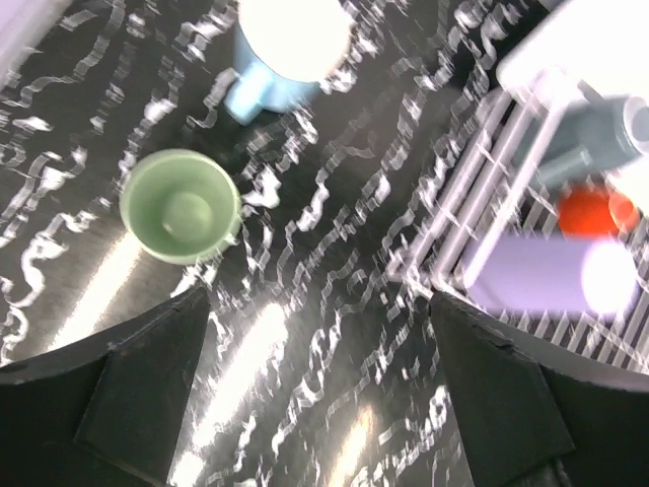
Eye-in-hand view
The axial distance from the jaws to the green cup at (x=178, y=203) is 19.1 cm.
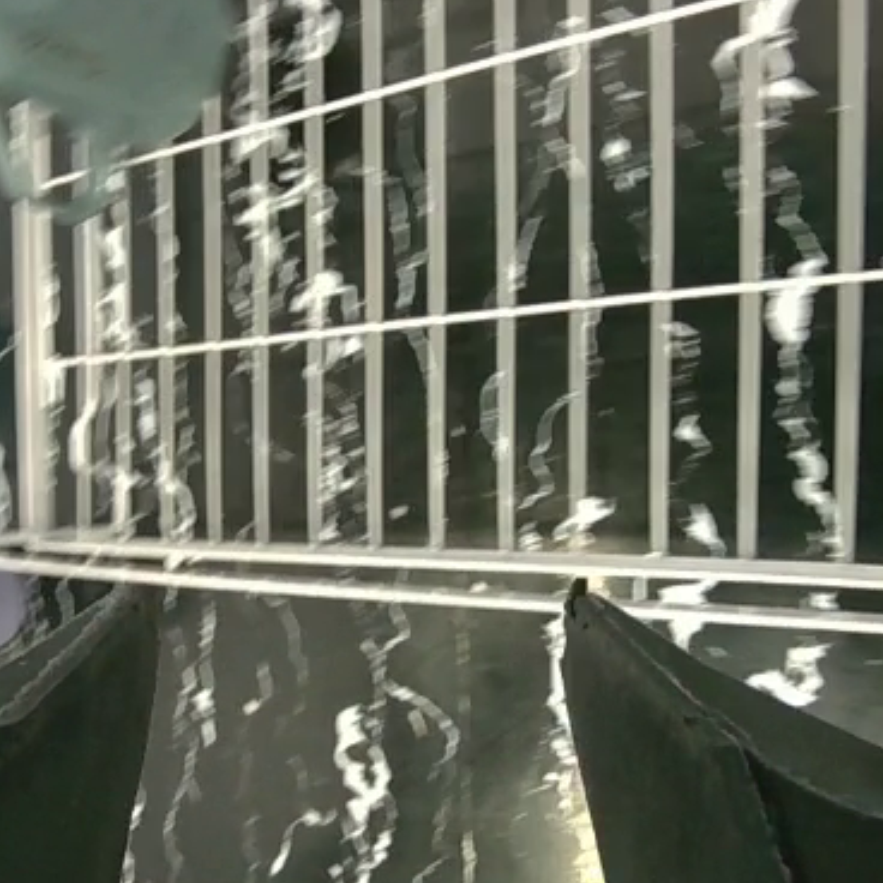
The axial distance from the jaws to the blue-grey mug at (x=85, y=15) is 25.3 cm.
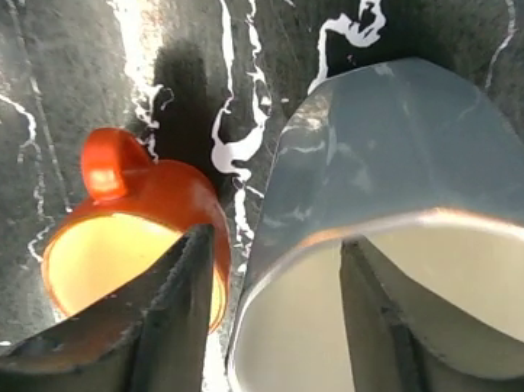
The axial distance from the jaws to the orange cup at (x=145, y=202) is 2.9 cm.
